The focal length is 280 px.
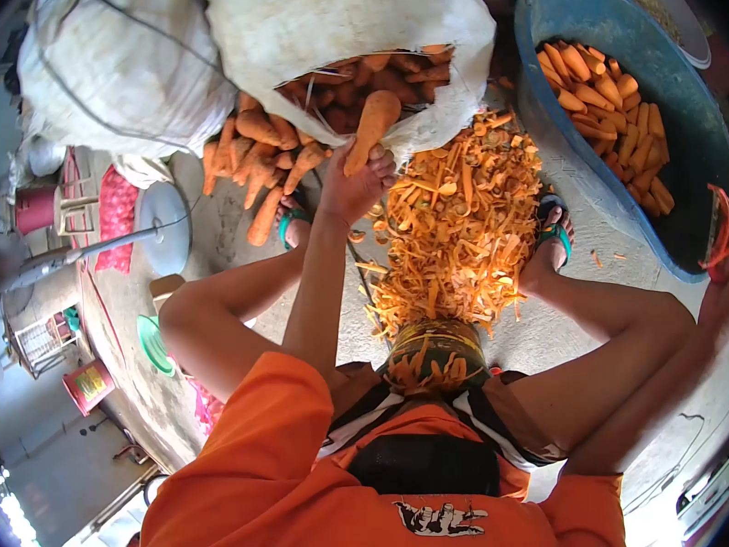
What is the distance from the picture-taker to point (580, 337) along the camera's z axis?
65.2 cm

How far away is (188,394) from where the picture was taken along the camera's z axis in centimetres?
133.6

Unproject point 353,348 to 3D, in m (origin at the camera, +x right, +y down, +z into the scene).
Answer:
(-0.033, 0.234, 0.865)

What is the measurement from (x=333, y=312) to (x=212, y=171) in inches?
27.04

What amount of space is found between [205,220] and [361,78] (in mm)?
694

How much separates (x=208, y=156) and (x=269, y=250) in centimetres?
38.2

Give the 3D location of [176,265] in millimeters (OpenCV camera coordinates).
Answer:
(-780, -33, 991)

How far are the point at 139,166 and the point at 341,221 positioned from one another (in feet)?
3.127

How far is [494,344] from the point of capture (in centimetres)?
73.3

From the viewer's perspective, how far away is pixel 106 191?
0.809m

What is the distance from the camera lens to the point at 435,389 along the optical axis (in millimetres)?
457

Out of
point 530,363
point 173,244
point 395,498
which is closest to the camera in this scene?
point 395,498

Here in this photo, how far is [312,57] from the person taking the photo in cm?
37.9

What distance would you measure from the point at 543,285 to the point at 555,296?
4.3 centimetres

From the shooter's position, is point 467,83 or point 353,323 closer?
point 467,83

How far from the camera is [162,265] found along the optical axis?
1027mm

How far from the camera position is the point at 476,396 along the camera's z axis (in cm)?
41.1

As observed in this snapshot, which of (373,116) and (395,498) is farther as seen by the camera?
(373,116)

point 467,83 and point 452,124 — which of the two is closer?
point 467,83

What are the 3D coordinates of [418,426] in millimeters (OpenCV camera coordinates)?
(76, 211, 345)

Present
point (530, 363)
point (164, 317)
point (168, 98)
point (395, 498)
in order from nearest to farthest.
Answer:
1. point (395, 498)
2. point (164, 317)
3. point (168, 98)
4. point (530, 363)

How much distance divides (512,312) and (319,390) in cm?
60.3

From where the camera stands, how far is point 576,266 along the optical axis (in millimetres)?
618
